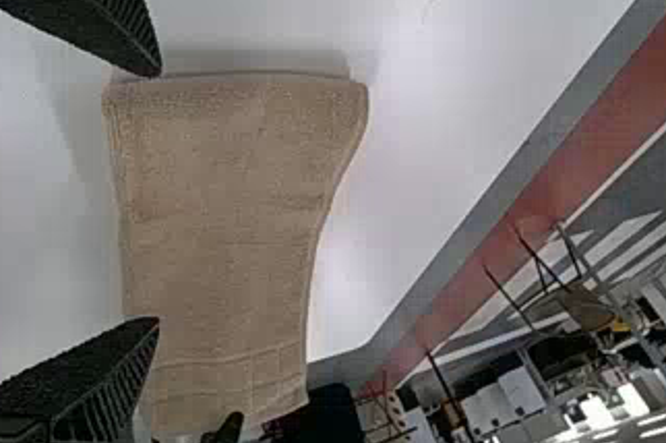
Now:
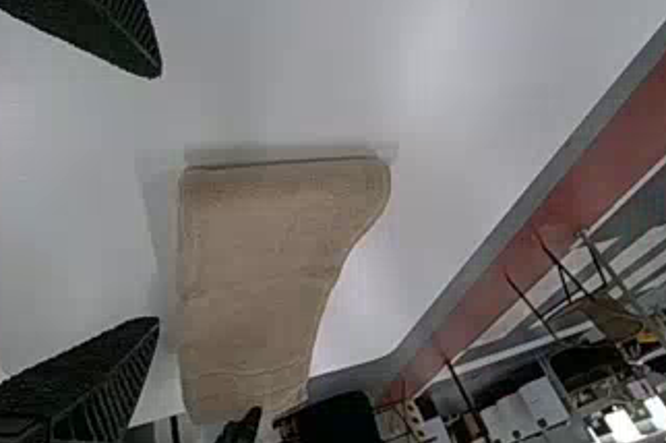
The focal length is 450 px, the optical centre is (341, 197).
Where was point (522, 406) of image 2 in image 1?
[501, 395]
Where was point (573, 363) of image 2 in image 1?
[550, 353]
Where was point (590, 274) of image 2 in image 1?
[566, 266]
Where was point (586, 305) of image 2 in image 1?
[561, 296]
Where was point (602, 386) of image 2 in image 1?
[578, 374]
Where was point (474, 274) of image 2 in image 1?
[453, 266]
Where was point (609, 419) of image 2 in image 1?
[584, 406]
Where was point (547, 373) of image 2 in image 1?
[525, 363]
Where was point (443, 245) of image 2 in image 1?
[413, 237]
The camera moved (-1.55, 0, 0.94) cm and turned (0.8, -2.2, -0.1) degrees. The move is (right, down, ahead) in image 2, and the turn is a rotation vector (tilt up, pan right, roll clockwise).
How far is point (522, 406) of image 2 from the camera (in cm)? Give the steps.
Same point in image 1: (501, 395)
Lens distortion: small
With the camera's turn undone = (501, 395) rotated by (-0.8, 2.2, 0.1) degrees = (521, 406)
Parallax in x = 521 - 522 = -1 px, too small to triangulate
Depth by eye: about 788.0 cm
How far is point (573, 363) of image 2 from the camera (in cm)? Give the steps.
Same point in image 1: (550, 353)
Lens distortion: small
With the camera's turn undone = (550, 353) rotated by (-0.8, 2.2, 0.1) degrees = (572, 364)
Parallax in x = 572 - 573 = -1 px, too small to triangulate
Depth by eye: about 788.2 cm
